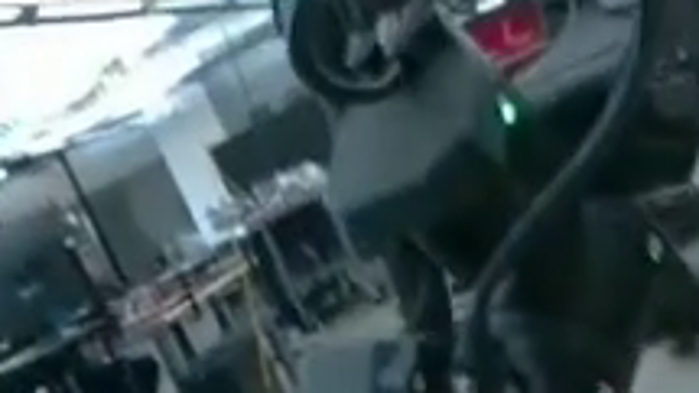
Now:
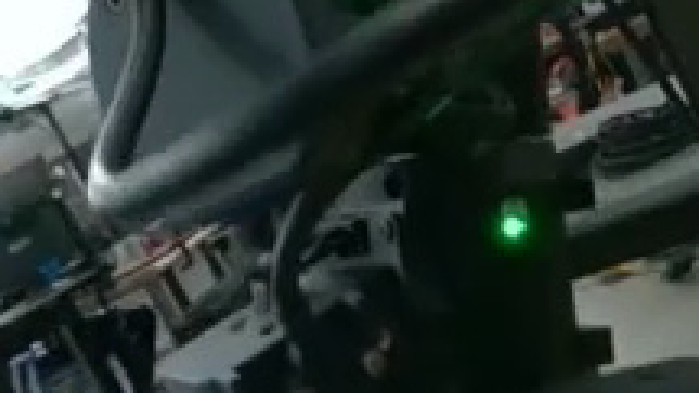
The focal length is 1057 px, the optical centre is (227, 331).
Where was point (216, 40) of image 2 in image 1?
moved
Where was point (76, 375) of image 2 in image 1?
out of view
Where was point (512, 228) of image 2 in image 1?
moved
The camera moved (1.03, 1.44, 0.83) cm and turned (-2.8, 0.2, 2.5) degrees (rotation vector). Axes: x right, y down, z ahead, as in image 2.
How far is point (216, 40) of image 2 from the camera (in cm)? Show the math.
Same point in image 1: it moved, so can't triangulate
Depth ≈ 20.9 cm
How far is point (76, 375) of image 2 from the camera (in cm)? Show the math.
Same point in image 1: out of view, so can't triangulate
Depth ≈ 477.3 cm
